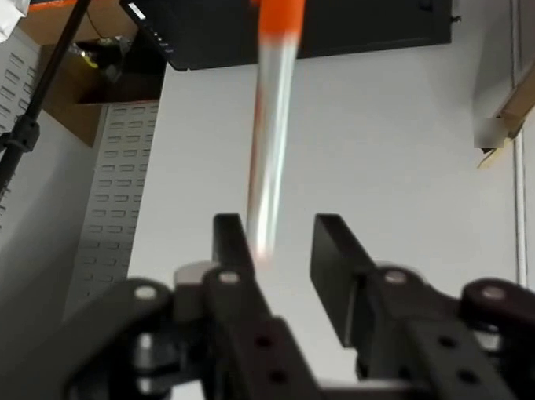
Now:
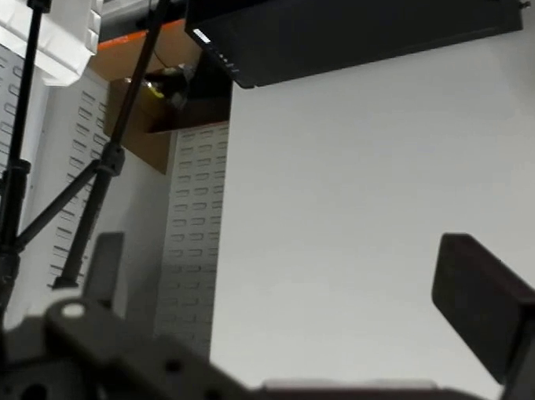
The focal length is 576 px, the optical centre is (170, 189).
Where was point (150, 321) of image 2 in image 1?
[63, 297]
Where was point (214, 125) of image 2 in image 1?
[145, 103]
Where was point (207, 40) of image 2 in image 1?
[141, 16]
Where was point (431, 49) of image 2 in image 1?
[363, 52]
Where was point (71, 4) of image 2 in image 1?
out of view
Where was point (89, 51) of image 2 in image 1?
[19, 12]
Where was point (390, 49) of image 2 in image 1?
[324, 47]
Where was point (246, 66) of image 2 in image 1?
[180, 47]
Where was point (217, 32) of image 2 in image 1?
[153, 9]
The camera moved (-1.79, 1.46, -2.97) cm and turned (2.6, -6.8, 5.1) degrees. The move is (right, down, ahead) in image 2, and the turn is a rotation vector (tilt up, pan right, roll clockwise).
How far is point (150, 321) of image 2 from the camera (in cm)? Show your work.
Match in image 1: (63, 297)
Lens distortion: small
With the camera's turn undone = (63, 297) rotated by (-2.6, 6.8, -5.1) degrees = (143, 329)
Shift in y = 329 - 321 = 8 px, too small to triangulate
Depth by eye ≈ 163.4 cm
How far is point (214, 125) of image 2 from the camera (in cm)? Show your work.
Match in image 1: (145, 103)
Lens distortion: small
With the camera's turn undone = (145, 103) rotated by (-2.6, 6.8, -5.1) degrees = (207, 129)
Shift in x = 207 - 214 = -7 px, too small to triangulate
Depth by eye ≈ 173.4 cm
